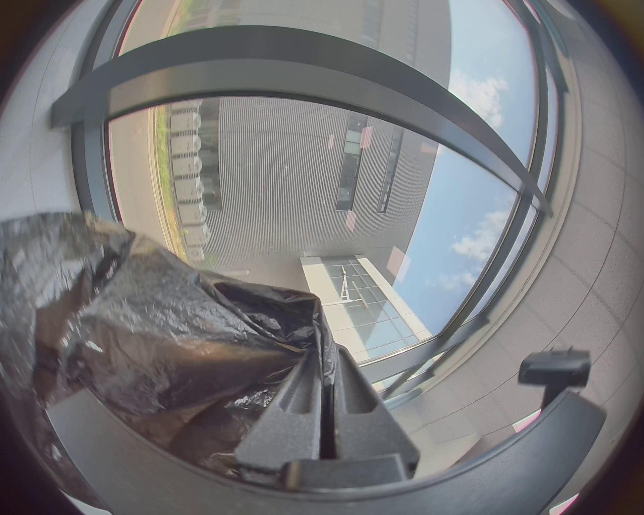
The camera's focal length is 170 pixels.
Prompt: Distance of the surface at (356, 137) from the lens? Give it in inches. Digits only.
Response: 18.7

